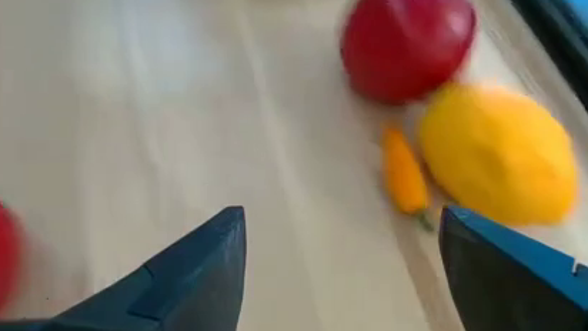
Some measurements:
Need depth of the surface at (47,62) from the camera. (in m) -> 0.250
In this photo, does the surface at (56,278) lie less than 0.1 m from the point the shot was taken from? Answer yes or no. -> No.
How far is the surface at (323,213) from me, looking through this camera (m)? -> 0.220
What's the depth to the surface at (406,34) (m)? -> 0.214
